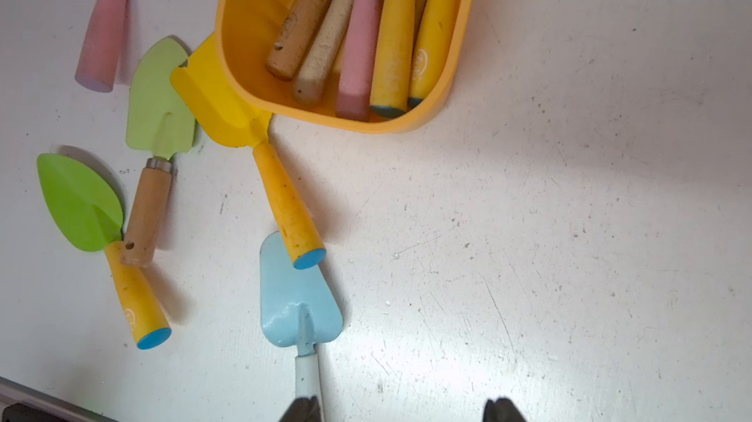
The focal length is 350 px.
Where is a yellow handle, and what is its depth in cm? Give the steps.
Position in the image: (301, 238)
Edges: (261, 142), (313, 265)
Apparent span = sqrt((313 - 261)^2 + (265 - 142)^2) = 134 px
Actual span: about 10.6 cm
Depth = focal length * actual span / apparent span = 350 * 10.6 / 134 = 27.7 cm
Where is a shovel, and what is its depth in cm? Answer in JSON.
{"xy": [234, 124], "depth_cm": 30.8}
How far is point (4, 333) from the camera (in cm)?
38.3
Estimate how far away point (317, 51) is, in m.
0.266
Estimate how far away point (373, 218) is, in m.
0.286
